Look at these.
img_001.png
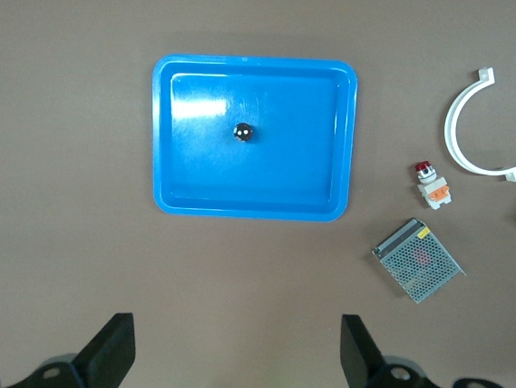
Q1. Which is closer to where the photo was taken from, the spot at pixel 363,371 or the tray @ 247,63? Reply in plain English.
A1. It looks like the spot at pixel 363,371 is nearer.

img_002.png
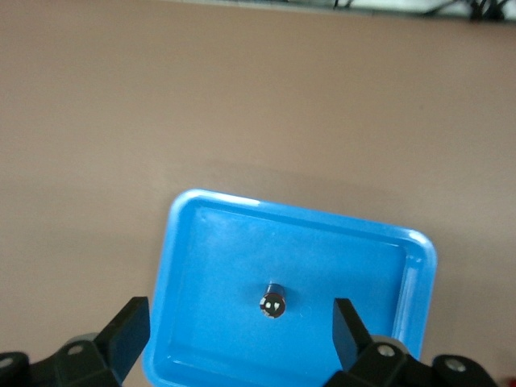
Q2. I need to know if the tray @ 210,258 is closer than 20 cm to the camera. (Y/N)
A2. N

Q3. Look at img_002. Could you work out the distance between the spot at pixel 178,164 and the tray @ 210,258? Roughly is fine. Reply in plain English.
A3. Estimated: 14 cm.

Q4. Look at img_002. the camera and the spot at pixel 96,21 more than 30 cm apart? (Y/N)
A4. Y

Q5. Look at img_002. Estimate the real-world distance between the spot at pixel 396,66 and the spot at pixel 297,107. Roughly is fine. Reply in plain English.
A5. Roughly 14 cm.

